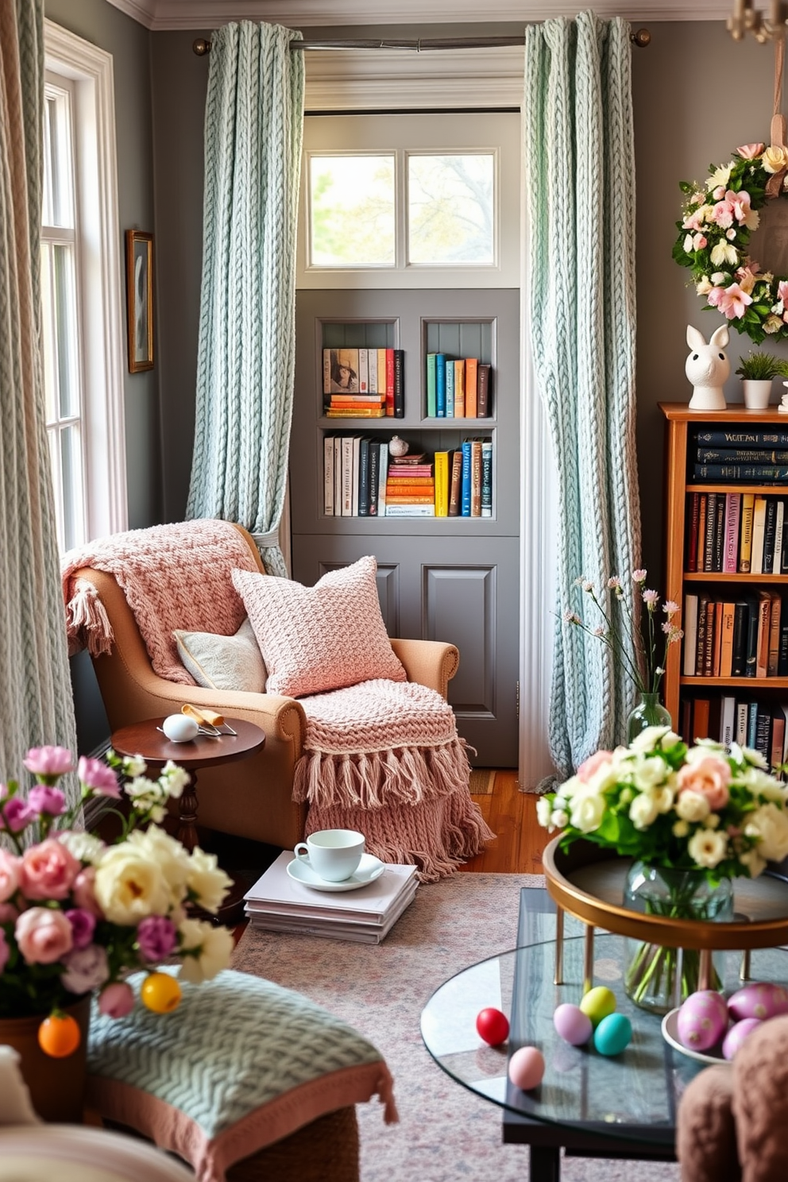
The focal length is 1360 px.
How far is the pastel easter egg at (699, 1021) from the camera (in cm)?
206.1
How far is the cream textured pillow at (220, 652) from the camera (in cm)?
374.4
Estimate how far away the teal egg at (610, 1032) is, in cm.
207.0
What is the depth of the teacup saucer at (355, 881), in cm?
336.1
